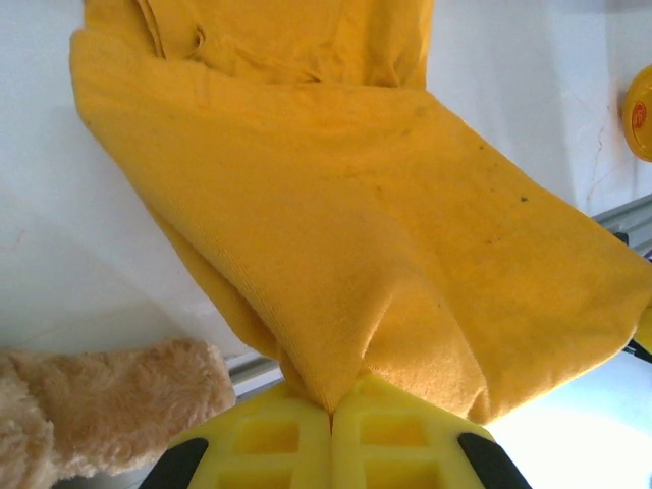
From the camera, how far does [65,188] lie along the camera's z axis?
0.204 meters

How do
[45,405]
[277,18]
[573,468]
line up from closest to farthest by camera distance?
[45,405] < [277,18] < [573,468]

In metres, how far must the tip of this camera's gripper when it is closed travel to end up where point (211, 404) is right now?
0.148

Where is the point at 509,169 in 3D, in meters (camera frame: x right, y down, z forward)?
(0.112, -0.046, 0.244)

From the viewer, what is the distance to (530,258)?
0.664ft

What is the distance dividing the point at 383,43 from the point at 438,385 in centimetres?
22.8

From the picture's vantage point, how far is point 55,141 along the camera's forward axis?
0.652 ft

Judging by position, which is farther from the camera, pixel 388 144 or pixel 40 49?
pixel 388 144

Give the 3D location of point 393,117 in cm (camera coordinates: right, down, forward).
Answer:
(4.4, -8.2, 26.0)

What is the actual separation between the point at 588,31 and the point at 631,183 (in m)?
0.185

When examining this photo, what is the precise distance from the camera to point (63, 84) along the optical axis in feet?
0.644

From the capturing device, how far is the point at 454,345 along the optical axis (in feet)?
0.381

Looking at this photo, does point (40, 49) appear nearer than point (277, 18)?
Yes

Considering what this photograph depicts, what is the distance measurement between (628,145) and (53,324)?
54.6cm

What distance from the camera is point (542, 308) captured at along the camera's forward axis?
0.185 meters

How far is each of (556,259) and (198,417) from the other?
201 mm

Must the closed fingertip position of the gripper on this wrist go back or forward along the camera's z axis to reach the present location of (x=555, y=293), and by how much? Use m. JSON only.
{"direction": "forward", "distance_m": 0.096}

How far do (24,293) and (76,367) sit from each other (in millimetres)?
51

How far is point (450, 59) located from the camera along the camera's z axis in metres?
0.303

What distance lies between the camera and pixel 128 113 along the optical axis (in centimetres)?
17.8

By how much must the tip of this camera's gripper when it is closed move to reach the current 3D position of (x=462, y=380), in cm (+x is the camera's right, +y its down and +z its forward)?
(3.8, 0.5, 2.2)

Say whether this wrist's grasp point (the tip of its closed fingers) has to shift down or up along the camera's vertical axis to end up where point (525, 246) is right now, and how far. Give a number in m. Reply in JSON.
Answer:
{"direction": "up", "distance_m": 0.034}

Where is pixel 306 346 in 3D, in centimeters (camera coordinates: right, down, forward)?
(-0.4, 2.0, 8.0)

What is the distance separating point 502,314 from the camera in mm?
181

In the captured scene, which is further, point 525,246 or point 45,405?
point 525,246

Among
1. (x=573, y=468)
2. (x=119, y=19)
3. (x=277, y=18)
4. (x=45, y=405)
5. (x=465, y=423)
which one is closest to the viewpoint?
(x=465, y=423)
